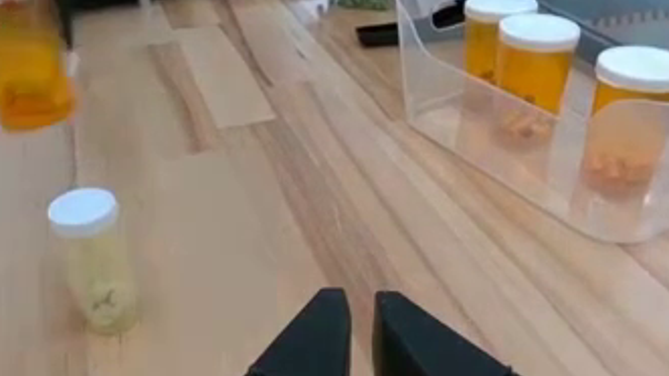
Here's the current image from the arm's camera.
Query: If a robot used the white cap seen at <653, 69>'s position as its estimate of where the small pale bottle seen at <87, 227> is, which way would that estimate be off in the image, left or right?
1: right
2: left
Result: 1
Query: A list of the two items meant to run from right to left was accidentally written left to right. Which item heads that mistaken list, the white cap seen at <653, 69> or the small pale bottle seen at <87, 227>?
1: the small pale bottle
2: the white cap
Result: 1
